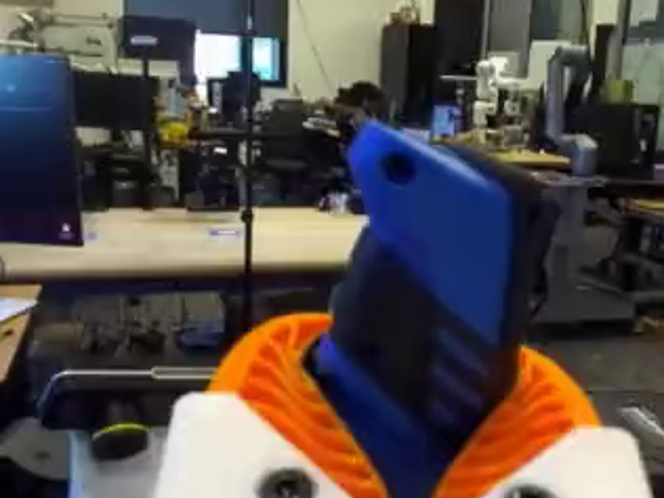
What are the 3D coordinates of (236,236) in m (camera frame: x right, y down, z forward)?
(-0.292, -0.038, 2.421)

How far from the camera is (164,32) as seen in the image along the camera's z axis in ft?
16.05

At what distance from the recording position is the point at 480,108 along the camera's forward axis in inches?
193.33

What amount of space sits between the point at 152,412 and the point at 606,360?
336.5 centimetres

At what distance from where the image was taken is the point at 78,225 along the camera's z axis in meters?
1.57

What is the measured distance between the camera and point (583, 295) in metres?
3.95

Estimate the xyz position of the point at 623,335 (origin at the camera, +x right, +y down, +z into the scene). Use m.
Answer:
(1.437, 0.425, 3.676)

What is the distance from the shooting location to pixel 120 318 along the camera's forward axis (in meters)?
3.05

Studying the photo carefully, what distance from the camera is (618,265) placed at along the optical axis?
13.443 ft

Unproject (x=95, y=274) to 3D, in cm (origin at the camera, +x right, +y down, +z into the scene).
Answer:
(-59.7, 6.6, 201.1)

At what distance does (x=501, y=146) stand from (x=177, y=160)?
1.83 metres

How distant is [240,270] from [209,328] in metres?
0.91

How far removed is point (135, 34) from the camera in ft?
15.92

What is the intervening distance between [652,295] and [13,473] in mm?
3994

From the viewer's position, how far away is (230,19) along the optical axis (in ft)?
20.04

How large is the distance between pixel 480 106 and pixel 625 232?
133.2cm

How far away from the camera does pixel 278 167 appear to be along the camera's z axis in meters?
4.86

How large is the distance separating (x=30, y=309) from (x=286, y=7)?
16.438 ft
